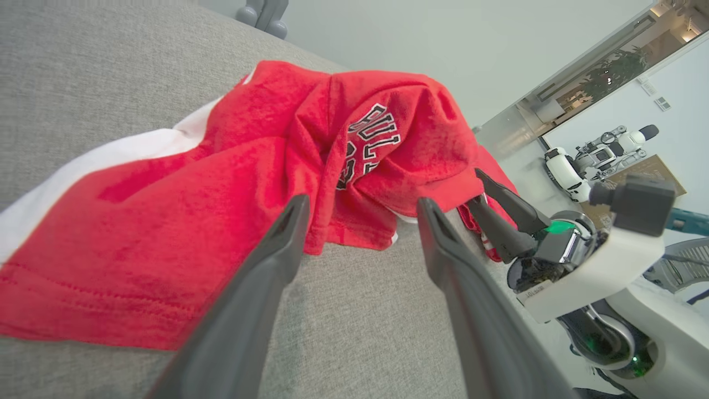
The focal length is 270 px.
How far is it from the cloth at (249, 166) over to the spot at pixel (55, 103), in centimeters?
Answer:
10.4 centimeters
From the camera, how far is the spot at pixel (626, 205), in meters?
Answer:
0.163 meters
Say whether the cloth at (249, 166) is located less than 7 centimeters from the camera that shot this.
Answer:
no
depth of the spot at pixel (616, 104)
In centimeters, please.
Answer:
276.9 centimeters
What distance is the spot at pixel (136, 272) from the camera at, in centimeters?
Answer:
9.6 centimeters
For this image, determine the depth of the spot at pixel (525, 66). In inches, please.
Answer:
34.2 inches
